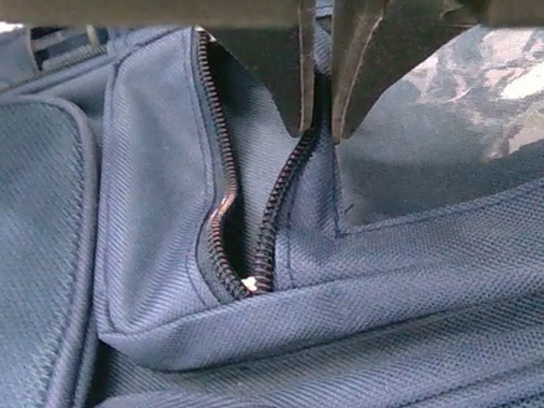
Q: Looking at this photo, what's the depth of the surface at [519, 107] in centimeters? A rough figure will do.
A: Approximately 14 centimeters
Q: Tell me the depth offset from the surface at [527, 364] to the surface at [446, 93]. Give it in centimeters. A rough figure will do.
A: Approximately 4 centimeters
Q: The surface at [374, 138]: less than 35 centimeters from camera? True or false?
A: True
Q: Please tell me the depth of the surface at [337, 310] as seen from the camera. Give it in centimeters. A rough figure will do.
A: Approximately 13 centimeters
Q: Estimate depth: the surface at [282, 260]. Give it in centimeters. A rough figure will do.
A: Approximately 14 centimeters
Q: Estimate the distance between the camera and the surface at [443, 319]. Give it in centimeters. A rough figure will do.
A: Approximately 13 centimeters
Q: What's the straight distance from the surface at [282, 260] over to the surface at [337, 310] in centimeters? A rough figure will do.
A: Approximately 2 centimeters
